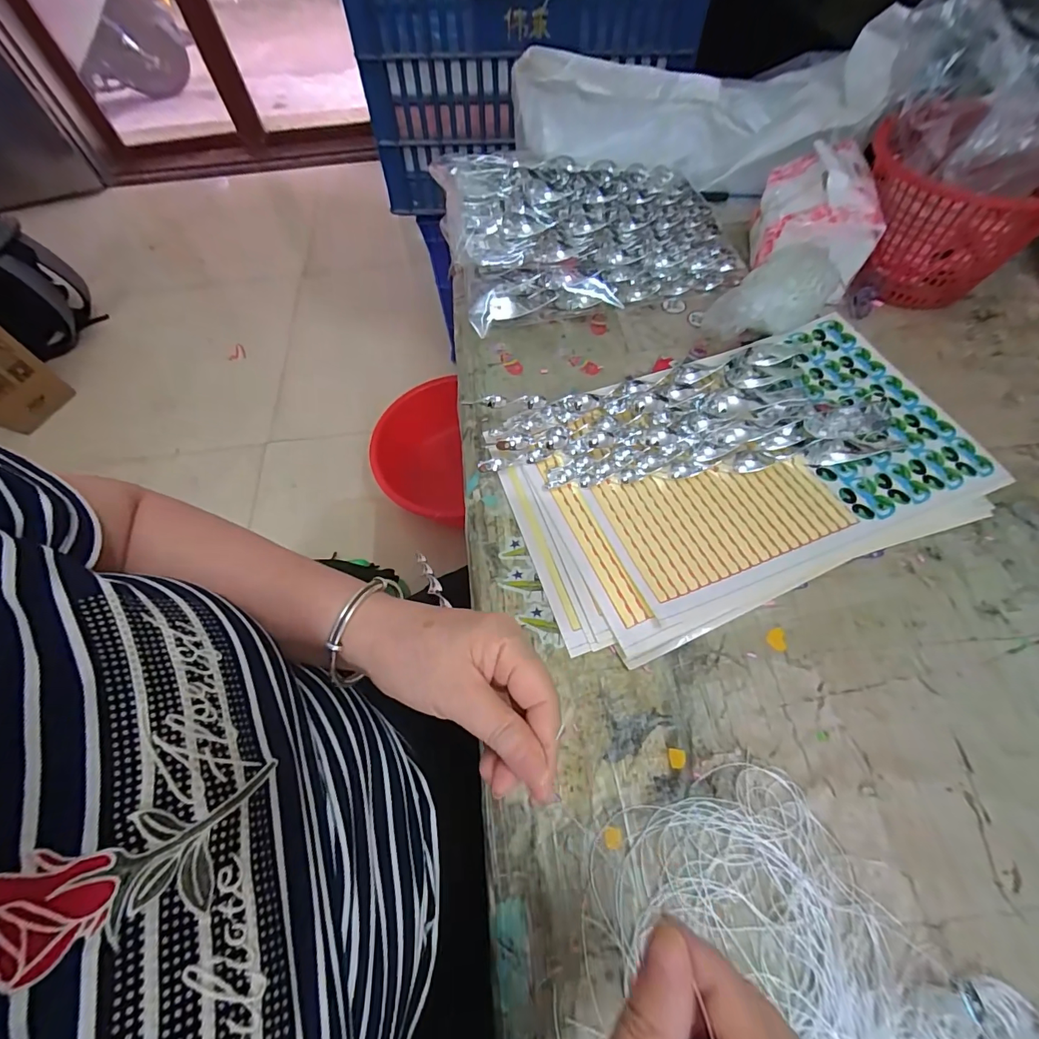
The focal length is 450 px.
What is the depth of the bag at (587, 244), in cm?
50.9
